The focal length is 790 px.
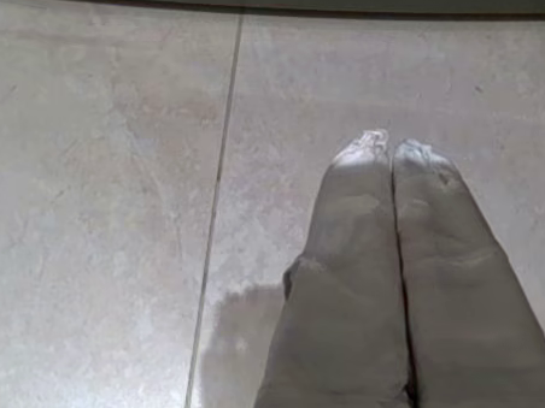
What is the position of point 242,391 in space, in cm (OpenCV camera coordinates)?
(-2.3, 15.0, 64.2)

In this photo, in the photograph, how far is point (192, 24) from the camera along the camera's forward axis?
72.8cm

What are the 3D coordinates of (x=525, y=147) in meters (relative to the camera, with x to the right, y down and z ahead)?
(0.221, -0.050, 0.685)

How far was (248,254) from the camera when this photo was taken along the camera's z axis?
670mm

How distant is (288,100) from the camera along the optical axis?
70.6cm

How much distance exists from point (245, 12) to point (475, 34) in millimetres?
209

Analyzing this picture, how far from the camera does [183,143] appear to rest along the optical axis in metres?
0.70

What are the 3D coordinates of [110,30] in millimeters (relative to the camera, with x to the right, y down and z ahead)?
(-144, -157, 729)

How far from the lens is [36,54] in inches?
28.55

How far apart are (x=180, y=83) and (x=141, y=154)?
0.07m

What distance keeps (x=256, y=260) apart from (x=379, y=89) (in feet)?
0.61

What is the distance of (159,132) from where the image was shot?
0.70 meters

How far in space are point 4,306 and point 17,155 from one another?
130 millimetres

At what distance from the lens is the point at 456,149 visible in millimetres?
689

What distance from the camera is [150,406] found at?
640 millimetres

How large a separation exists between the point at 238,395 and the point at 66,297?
0.16 metres

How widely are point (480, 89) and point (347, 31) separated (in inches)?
5.11

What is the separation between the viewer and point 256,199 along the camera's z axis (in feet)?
2.24
